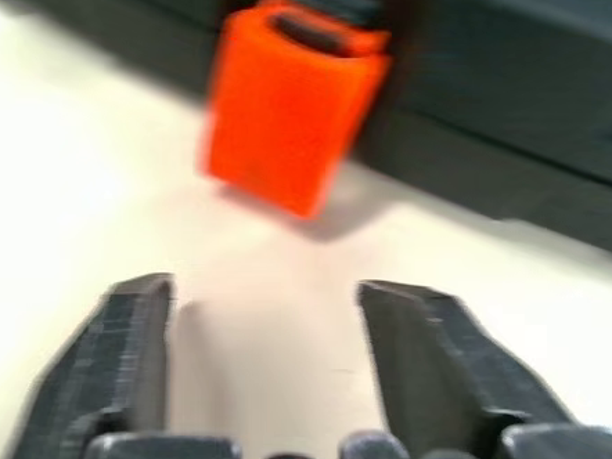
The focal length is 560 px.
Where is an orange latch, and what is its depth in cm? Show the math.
Pixel: (294, 101)
Opposite edges: (238, 190), (322, 14)
Size in pixels = sqrt((322 - 238)^2 + (190 - 14)^2) = 195 px
Actual size: about 4.0 cm
Distance from the camera = focal length * actual size / size in pixels = 560 * 4.0 / 195 = 11.5 cm
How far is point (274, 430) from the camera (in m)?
0.113
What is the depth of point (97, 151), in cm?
14.3
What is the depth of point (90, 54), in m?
0.157
